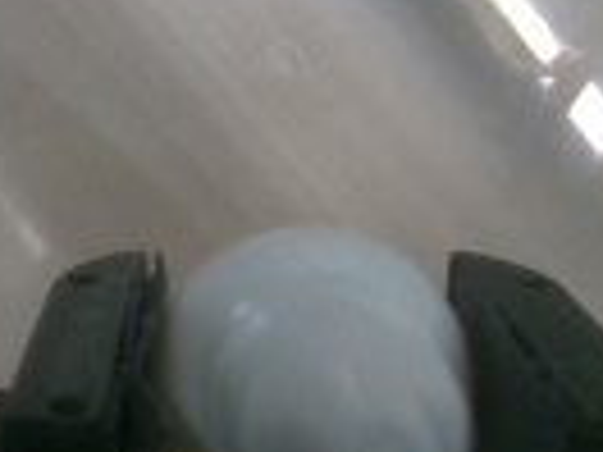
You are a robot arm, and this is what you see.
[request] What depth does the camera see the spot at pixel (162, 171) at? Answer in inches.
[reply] Estimated at 5.7 inches.
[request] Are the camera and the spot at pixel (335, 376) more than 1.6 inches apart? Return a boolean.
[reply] True
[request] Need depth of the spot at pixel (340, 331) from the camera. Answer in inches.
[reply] Maybe 3.2 inches.
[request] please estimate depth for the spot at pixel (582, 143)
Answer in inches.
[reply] I'd estimate 5.9 inches.
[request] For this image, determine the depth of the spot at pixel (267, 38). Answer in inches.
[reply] The camera is 5.6 inches from the spot at pixel (267, 38).
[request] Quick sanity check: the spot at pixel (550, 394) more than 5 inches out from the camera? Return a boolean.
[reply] False
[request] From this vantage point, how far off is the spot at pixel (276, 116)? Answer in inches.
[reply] It's 5.7 inches away.
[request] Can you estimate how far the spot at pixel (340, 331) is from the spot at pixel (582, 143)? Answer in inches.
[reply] Looks like 3.2 inches.
